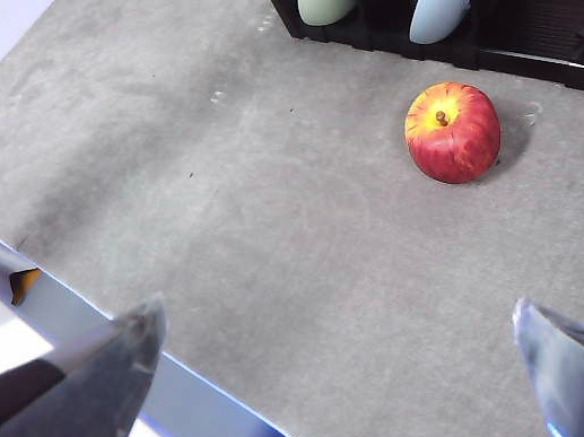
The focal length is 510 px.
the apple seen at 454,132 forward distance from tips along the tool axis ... 9 inches
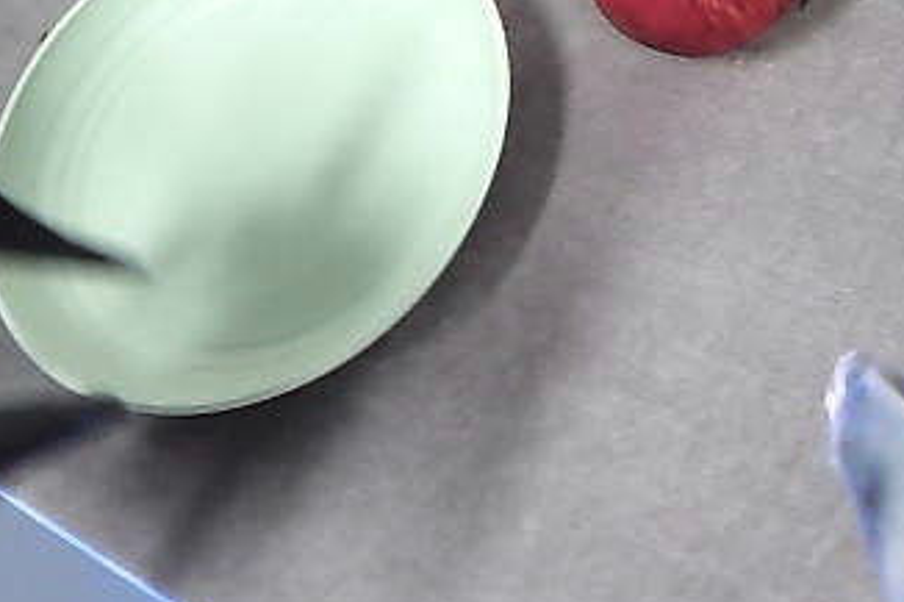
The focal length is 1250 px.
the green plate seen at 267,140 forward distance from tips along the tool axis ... 12 inches
